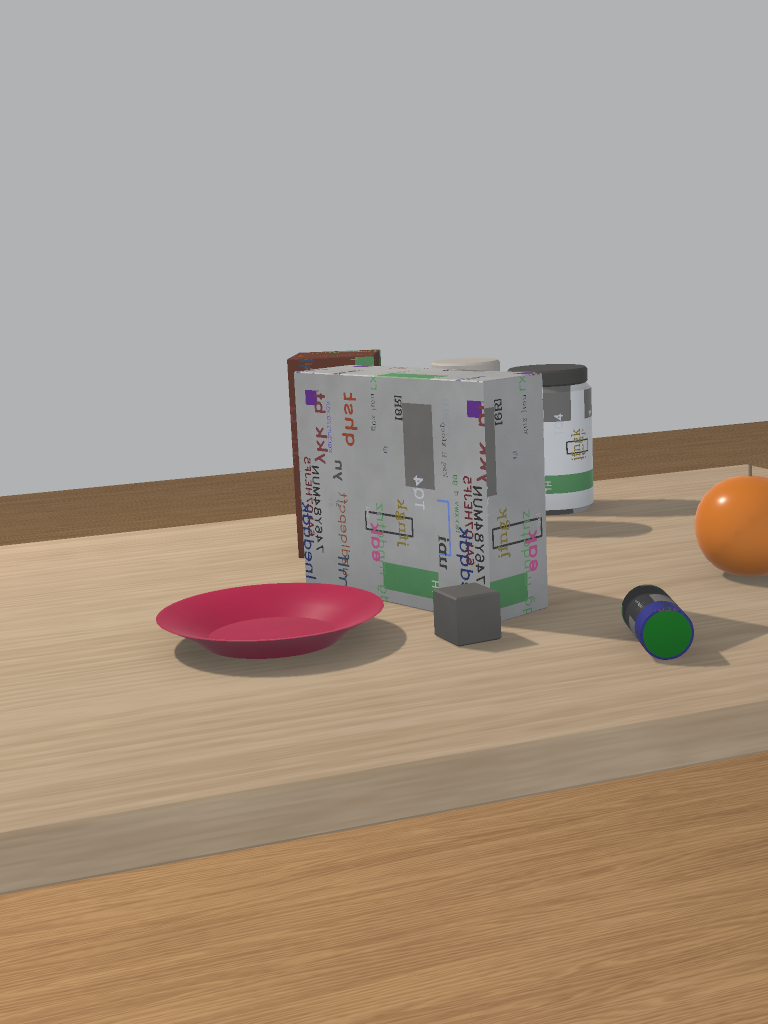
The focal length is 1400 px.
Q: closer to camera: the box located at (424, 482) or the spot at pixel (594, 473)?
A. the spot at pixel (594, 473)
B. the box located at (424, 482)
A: B
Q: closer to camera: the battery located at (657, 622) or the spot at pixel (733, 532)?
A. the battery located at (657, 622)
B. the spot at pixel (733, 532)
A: A
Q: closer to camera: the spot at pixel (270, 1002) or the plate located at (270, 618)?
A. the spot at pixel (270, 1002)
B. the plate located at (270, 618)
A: B
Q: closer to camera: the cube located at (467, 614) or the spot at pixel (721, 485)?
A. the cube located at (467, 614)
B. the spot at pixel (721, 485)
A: A
